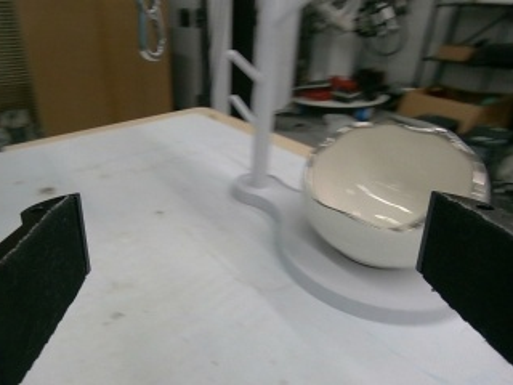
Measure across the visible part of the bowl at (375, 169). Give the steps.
True size: about 12.7 cm
Opposite edges: (327, 240), (449, 131)
Apparent size = sqrt((449 - 327)^2 + (240 - 131)^2) = 164 px
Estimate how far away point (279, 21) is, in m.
0.33
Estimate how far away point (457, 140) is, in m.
0.27
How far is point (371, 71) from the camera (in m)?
3.03
